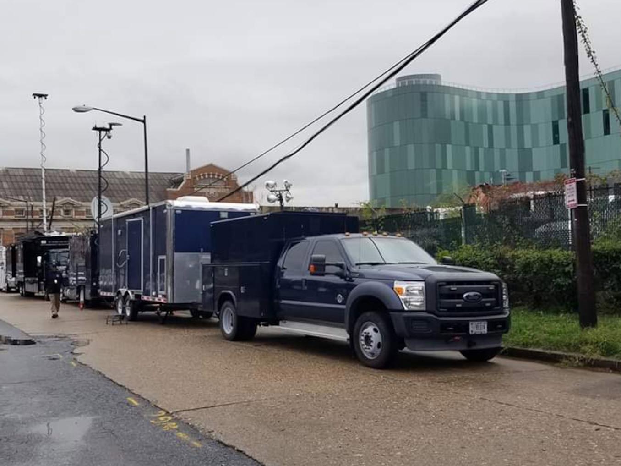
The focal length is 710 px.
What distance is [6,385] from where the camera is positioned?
906cm

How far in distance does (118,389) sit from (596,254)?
8831 mm

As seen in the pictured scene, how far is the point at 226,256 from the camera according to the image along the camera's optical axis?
13.9 meters

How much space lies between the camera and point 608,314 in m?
12.9

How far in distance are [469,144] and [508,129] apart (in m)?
3.96

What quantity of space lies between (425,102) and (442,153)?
5.06 meters

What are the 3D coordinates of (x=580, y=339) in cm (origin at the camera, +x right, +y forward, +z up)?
(383, 1035, -151)

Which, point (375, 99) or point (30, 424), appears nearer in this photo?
point (30, 424)

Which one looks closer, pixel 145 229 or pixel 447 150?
pixel 145 229

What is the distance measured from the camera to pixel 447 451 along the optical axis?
5872mm

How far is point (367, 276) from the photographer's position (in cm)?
1028

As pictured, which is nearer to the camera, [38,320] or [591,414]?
[591,414]

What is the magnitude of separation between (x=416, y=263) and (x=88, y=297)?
52.0 ft

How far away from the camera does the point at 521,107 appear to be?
227 feet

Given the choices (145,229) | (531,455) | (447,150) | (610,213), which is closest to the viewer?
(531,455)

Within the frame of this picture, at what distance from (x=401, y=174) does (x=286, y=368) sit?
6003cm

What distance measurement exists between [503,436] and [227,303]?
26.4 feet

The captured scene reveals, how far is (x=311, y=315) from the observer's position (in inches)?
452

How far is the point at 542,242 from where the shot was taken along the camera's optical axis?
15351 mm

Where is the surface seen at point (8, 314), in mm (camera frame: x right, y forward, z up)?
(-9899, 22714, -2663)

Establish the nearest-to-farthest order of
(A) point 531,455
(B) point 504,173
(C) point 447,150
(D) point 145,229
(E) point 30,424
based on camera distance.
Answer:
(A) point 531,455
(E) point 30,424
(D) point 145,229
(B) point 504,173
(C) point 447,150

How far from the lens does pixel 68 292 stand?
86.7 feet

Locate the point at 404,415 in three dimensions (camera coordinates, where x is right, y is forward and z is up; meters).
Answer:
(0.93, 7.13, -1.82)
